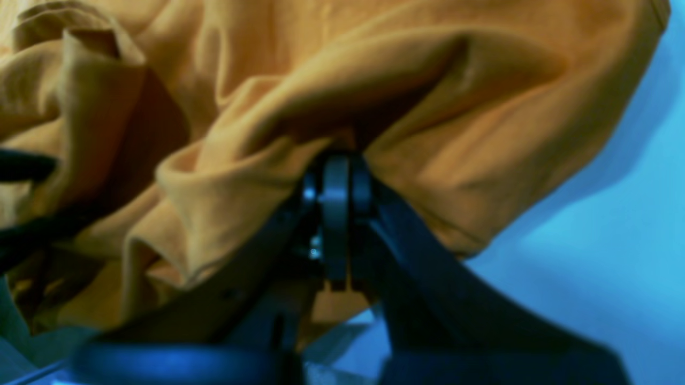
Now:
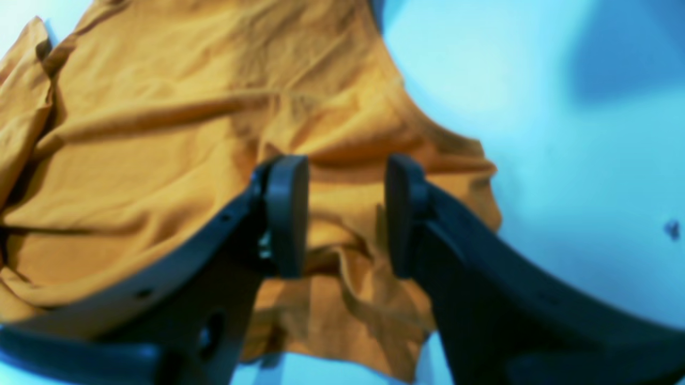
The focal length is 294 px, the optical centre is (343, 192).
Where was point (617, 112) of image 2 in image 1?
out of view
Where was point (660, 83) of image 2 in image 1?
out of view
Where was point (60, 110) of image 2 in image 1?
out of view
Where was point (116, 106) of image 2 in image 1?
out of view
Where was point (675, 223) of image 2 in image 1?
out of view
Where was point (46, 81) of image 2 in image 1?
out of view
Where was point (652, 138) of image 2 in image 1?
out of view
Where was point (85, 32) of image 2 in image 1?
out of view
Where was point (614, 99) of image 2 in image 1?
out of view
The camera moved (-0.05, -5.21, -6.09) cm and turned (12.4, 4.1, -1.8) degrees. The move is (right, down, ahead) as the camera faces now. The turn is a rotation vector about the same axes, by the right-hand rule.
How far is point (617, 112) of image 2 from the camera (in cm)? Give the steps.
In image 1: out of view, so can't triangulate
Depth: about 15.9 cm
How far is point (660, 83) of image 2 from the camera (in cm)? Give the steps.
In image 1: out of view, so can't triangulate
Depth: about 15.6 cm
